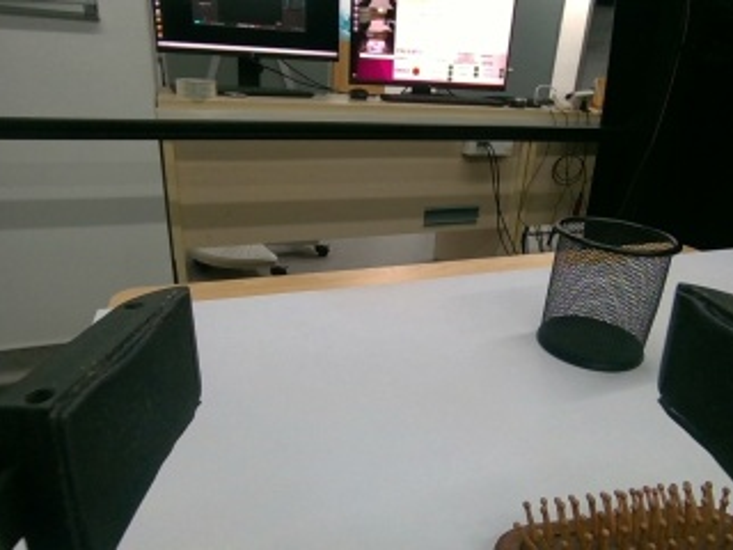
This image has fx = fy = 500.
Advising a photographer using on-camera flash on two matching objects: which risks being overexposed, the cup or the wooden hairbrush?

The wooden hairbrush.

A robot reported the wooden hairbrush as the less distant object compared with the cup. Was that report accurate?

Yes.

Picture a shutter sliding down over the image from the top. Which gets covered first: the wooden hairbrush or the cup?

The cup.

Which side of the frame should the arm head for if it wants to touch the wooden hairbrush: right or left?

Right.

